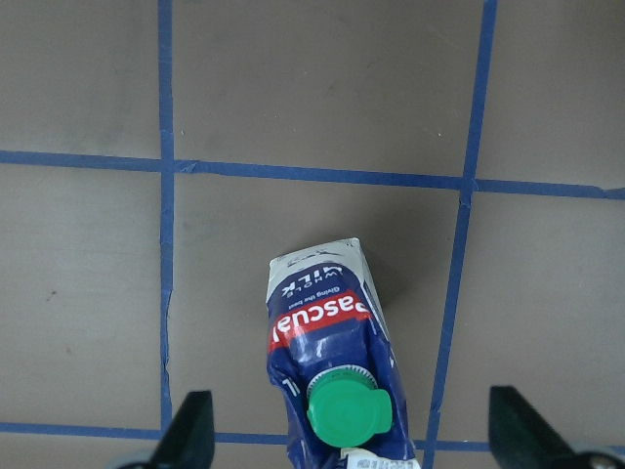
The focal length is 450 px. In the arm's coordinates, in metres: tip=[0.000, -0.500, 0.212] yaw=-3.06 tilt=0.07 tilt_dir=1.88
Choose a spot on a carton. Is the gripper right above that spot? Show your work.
Carton: pixel (322, 312)
Spot straight below the gripper: (340, 353)
Error right in the image ≈ -0.008 m
Error up in the image ≈ 0.015 m
Image right, in the arm's axes = (cos(yaw), sin(yaw)) = (cos(-3.06), sin(-3.06)) = (-0.997, -0.082)
Image up, in the arm's axes = (-sin(yaw), cos(yaw)) = (0.082, -0.997)
Move = error right × image right + error up × image up = -0.008 × (-0.997, -0.082) + 0.015 × (0.082, -0.997) = (0.009, -0.014) m
Goal = tip + move = (0.000, -0.500) + (0.009, -0.014) = (0.009, -0.514) m
Distance to move = √(0.009² + (-0.014)²) = 0.017 m
Lined up (within 0.02 m)? 0.017 < 0.02, so yes
